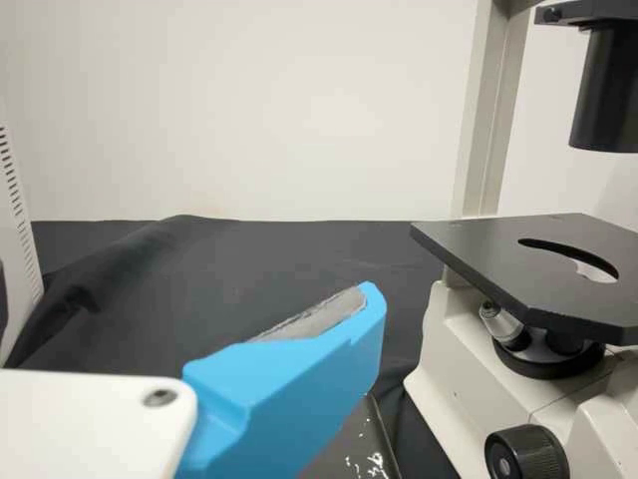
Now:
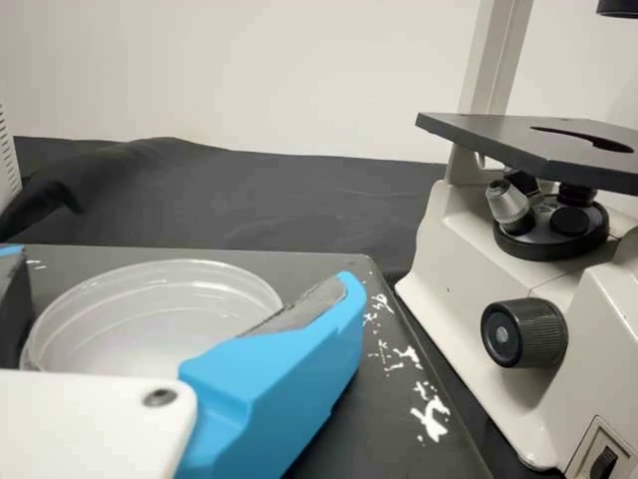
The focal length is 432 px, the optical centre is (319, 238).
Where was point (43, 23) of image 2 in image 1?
[64, 118]
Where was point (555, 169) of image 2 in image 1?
[537, 315]
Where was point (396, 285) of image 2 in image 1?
[404, 381]
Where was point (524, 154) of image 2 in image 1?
[507, 295]
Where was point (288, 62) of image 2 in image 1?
[293, 138]
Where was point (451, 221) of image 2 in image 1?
[452, 323]
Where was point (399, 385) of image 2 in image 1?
out of view
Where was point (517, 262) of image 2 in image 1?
[517, 379]
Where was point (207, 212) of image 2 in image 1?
[219, 299]
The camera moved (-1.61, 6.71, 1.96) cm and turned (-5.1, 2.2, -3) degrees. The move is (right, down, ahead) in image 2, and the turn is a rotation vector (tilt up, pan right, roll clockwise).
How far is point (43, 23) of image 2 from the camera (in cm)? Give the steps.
Same point in image 1: (64, 118)
Lens distortion: small
Without the rotation = (64, 118) rotated by (5.1, -2.2, 3) degrees = (41, 57)
Shift in y = 57 − 23 = 34 px
Pixels from centre = 57 − 238 = -181 px
Depth = (focal length × move down − pixels from centre × move ahead) / shift = (432 × 6.71 − (-181) × 1.96) / 34 = (2898.72 − (-354.76)) / 34 = 3253.48 / 34 = 95.7 cm
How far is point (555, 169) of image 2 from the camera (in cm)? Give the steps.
Same point in image 1: (537, 315)
Lens distortion: small
Without the rotation = (537, 315) rotated by (5.1, -2.2, 3) degrees = (511, 285)
Shift in y = 285 − 169 = 116 px
Pixels from centre = 285 − 238 = 47 px
Depth = (focal length × move down − pixels from centre × move ahead) / shift = (432 × 6.71 − 47 × 1.96) / 116 = (2898.72 − 92.12) / 116 = 2806.6 / 116 = 24.2 cm
